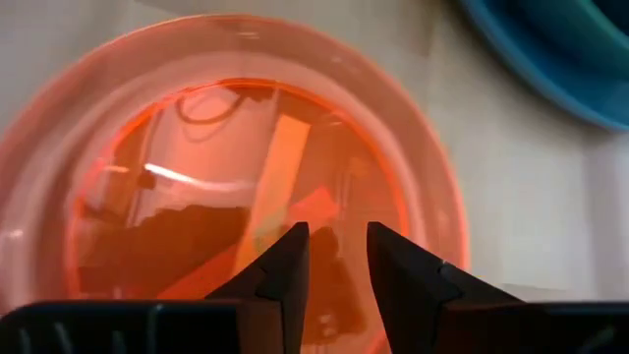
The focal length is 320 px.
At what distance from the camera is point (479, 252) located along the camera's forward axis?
14.8cm

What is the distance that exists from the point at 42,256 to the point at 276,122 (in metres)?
0.085

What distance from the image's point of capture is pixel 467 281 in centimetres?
6.6

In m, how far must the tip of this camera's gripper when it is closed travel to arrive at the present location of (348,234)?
0.016

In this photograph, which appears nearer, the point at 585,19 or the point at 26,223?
the point at 26,223

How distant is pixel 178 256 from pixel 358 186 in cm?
7.1

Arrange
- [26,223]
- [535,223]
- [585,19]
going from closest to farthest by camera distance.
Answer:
[26,223] → [585,19] → [535,223]

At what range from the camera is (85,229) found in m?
0.100

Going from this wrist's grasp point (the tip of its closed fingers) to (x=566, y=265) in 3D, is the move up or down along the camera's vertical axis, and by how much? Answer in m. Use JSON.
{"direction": "down", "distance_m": 0.028}

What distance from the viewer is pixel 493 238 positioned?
15.3 cm

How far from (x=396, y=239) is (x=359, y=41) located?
9.7cm

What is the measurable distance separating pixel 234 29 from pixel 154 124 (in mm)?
46

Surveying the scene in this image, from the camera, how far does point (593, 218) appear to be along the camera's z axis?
181 millimetres

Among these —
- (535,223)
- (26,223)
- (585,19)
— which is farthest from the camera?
(535,223)

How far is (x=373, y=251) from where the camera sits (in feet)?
0.318

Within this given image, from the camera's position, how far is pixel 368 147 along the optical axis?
133 mm

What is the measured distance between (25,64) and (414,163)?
14.5 centimetres

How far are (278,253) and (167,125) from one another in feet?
0.217

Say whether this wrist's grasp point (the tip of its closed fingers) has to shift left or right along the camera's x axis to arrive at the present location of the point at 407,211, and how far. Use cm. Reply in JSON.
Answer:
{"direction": "right", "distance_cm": 3.0}

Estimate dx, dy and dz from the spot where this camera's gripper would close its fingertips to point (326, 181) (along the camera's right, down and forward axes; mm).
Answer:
(-5, -17, 16)

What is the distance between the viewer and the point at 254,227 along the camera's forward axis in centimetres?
11.4

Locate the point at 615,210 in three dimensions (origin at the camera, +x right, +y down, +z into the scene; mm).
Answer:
(182, 19, 189)

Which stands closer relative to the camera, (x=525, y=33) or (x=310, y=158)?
(x=310, y=158)

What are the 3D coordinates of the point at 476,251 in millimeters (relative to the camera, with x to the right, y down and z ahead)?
(77, 34, 148)

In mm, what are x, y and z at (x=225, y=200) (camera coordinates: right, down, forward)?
(-31, 8, 113)

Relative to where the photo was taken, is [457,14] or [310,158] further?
[457,14]

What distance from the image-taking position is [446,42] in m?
0.165
